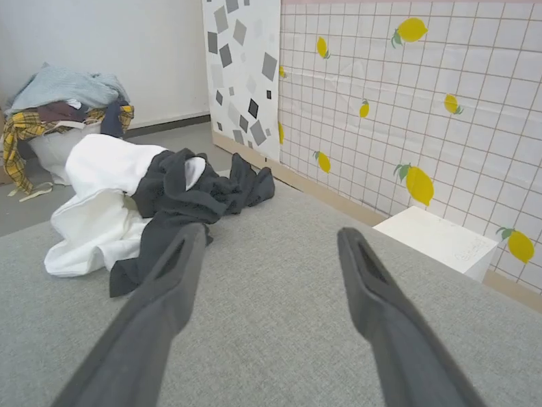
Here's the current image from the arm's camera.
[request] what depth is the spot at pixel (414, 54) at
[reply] approximately 81.2 cm
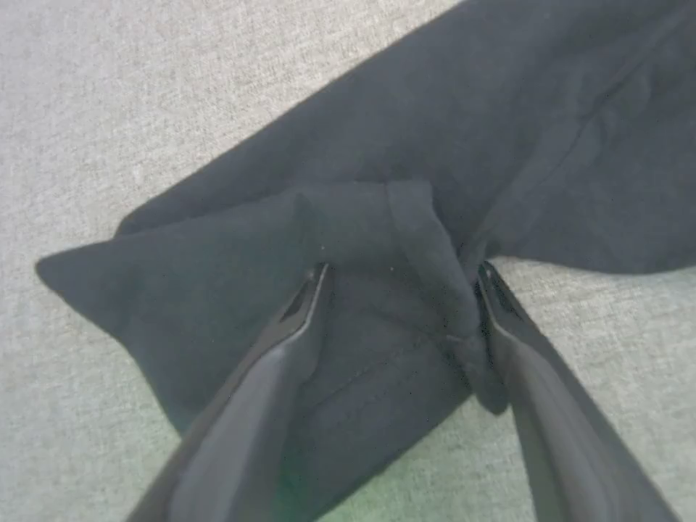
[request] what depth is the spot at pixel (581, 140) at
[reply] approximately 9.6 cm
